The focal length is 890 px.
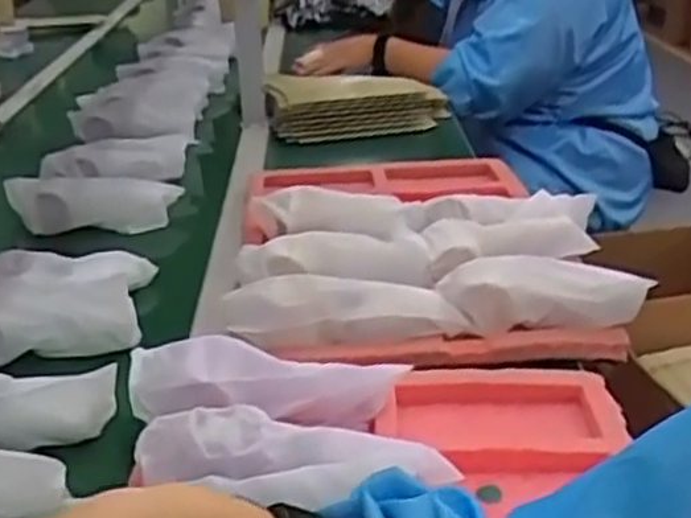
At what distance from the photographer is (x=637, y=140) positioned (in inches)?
62.90

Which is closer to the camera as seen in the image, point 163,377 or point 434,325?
point 163,377

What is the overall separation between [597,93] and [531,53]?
0.162 metres

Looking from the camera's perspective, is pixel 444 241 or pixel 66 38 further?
pixel 66 38

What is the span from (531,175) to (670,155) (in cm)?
27.2

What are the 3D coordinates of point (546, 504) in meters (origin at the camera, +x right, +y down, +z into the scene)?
(0.084, 0.102, 0.373)

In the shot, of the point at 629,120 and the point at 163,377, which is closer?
the point at 163,377

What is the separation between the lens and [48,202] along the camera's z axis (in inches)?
40.39

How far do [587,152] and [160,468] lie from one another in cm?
122.1

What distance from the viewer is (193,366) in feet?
2.025

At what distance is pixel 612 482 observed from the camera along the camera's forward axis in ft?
1.077

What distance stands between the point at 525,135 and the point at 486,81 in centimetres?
15.8

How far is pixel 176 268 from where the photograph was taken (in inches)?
41.89

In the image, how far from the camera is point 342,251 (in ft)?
2.708

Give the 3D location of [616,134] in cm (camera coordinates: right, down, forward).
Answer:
(48.2, -22.2, 159.0)

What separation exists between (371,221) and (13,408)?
392 millimetres

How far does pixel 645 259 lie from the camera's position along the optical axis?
1.547m

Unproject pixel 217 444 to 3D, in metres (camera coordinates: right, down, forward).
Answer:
(-0.077, 0.112, 0.539)

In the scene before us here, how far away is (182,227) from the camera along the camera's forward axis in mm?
1080

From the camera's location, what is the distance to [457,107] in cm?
142.8

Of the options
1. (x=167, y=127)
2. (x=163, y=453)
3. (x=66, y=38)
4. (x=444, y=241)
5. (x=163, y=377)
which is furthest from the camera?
(x=66, y=38)

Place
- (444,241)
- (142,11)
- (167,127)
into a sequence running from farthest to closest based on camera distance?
(142,11) > (167,127) > (444,241)

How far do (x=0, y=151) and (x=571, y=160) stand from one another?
951 millimetres
